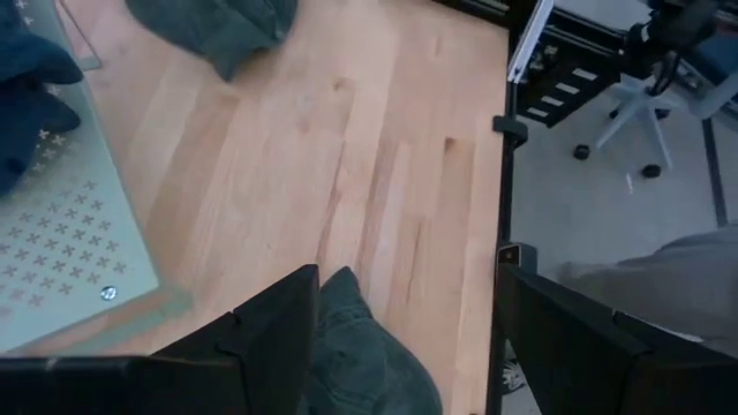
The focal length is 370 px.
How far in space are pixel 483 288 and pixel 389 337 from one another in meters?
0.146

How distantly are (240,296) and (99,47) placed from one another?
350 mm

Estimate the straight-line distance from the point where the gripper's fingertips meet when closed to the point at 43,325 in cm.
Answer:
25.1

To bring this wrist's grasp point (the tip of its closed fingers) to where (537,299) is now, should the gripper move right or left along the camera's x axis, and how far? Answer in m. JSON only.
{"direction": "right", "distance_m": 0.027}

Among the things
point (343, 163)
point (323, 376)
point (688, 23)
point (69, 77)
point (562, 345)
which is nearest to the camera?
point (562, 345)

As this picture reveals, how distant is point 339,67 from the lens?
0.532 meters

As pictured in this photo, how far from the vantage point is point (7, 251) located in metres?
0.236

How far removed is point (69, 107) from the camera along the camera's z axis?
263 millimetres

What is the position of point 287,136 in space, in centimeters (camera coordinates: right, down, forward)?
(-10.8, -9.5, 47.8)

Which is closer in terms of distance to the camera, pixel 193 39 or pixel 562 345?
pixel 562 345

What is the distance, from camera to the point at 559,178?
172.7cm

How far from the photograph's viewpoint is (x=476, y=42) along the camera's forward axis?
2.032 ft

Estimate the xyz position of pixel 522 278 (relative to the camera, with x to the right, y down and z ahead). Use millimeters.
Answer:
(37, 17, 92)

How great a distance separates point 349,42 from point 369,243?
30.5cm

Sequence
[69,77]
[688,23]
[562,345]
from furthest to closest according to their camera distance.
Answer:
[688,23]
[69,77]
[562,345]

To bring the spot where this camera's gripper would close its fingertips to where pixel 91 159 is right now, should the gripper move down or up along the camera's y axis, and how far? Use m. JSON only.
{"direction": "up", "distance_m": 0.056}

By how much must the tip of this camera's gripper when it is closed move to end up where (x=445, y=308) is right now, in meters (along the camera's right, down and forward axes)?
(0.081, 0.102, 0.353)

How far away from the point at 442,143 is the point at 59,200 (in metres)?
0.434

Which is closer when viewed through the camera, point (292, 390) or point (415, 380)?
point (292, 390)

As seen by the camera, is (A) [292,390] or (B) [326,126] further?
(B) [326,126]

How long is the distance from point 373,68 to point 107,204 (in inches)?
15.70

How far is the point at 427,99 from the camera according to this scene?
0.555 meters

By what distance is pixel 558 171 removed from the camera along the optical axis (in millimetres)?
1737

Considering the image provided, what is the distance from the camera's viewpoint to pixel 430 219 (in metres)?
0.495

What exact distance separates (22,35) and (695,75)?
6.203ft

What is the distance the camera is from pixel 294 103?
1.625 ft

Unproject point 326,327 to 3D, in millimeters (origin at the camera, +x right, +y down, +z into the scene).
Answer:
(-44, 115, 367)
